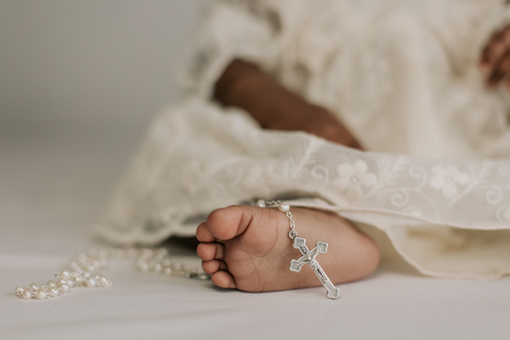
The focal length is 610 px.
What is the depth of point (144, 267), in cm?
35.7
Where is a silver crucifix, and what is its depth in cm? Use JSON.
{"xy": [314, 264], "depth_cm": 29.9}
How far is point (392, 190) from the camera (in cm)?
32.6
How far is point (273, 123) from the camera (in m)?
0.416
